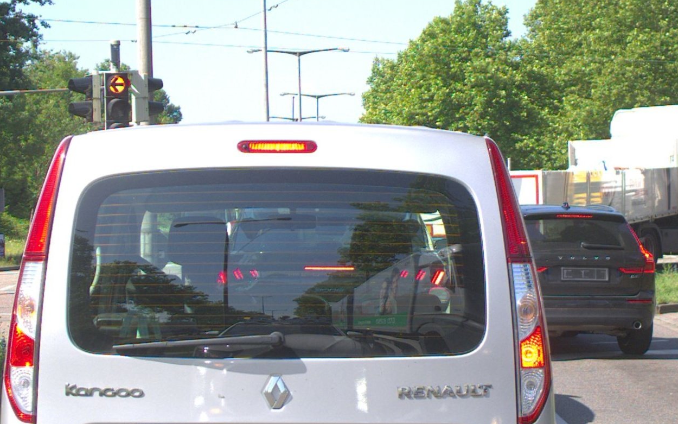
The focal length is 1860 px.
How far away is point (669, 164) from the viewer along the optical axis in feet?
142

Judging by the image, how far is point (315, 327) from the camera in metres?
5.28

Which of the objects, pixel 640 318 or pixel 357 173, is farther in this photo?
pixel 640 318

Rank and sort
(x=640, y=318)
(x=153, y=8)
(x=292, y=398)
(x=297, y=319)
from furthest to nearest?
(x=153, y=8) > (x=640, y=318) > (x=297, y=319) > (x=292, y=398)

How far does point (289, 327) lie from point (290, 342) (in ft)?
0.15

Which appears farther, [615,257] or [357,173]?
[615,257]

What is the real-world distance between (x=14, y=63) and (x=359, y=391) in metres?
72.6

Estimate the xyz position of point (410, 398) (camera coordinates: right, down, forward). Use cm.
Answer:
(21, 53, 534)

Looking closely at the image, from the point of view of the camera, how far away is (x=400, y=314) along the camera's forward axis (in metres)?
6.32

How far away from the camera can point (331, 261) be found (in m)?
5.38

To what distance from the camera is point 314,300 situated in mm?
5290

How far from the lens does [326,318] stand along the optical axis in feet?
19.0

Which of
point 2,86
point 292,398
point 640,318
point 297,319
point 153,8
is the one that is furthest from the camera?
point 2,86

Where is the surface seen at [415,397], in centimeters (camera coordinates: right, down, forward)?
(22, 53, 533)

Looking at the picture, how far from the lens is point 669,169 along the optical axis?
39804 mm

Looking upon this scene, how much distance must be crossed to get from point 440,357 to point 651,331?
46.7 feet

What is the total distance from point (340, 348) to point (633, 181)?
31.3 m

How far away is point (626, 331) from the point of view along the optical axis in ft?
63.9

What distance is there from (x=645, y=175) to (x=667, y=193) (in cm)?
268

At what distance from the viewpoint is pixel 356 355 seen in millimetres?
5284

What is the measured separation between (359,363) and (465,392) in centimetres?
32

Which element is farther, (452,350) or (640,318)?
(640,318)

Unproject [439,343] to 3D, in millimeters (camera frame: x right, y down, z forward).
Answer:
(287, 374, 5334)
